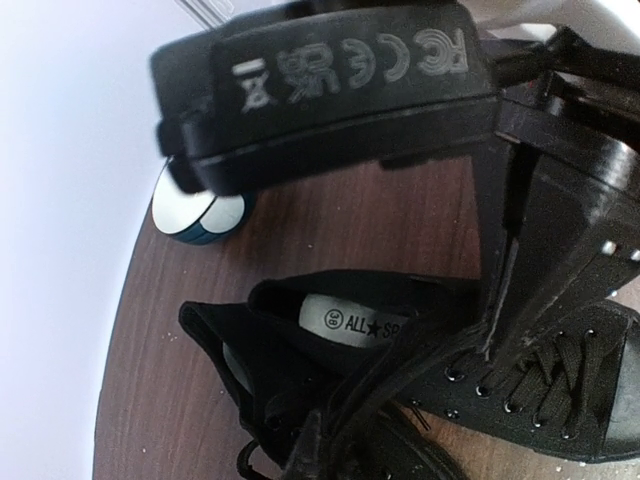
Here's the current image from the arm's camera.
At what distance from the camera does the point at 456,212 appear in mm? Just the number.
219

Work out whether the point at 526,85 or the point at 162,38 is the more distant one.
point at 162,38

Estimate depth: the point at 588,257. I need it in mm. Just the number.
61

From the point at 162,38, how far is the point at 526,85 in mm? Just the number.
590

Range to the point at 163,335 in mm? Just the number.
328

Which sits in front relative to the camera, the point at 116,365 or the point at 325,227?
point at 325,227

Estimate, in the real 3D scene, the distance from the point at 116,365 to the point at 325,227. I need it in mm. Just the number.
336

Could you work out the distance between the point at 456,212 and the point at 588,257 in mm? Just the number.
163

